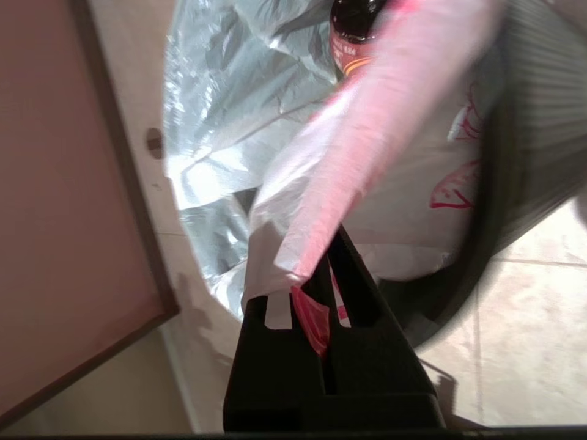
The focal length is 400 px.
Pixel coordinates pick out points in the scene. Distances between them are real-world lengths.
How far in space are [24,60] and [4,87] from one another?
57 mm

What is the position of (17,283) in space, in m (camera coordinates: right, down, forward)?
(-0.457, 0.106, 0.618)

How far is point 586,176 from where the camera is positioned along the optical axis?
0.382m

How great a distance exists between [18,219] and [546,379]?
778mm

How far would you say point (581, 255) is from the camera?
406mm

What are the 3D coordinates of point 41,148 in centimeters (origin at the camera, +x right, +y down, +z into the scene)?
(-42.9, -12.1, 64.0)

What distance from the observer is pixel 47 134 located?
0.646m

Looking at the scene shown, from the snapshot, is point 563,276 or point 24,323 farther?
point 24,323

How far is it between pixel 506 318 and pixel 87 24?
81.0cm

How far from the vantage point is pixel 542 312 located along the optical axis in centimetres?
44.1

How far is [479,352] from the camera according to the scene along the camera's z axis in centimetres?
49.4

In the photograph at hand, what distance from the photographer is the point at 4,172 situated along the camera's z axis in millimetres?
597

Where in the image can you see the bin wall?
[550,122]

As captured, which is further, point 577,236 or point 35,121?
point 35,121

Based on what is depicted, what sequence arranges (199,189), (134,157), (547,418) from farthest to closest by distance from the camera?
1. (134,157)
2. (547,418)
3. (199,189)

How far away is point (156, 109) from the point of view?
2.271ft

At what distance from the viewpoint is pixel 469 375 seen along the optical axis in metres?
0.512

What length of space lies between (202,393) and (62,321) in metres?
0.403
